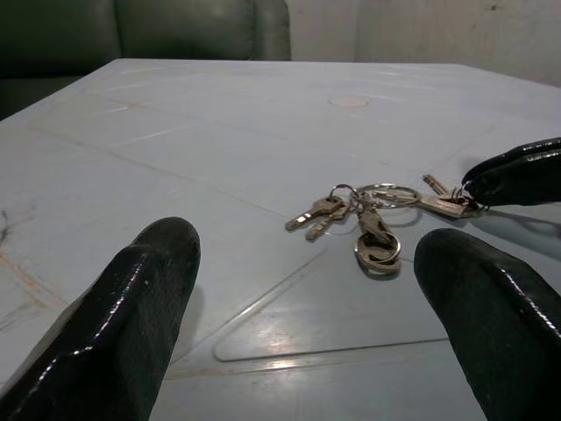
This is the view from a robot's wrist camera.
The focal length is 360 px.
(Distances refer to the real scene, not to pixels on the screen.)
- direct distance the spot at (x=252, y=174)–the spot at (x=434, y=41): 1055 millimeters
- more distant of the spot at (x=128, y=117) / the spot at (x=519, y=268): the spot at (x=128, y=117)
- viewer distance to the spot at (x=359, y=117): 400 millimeters
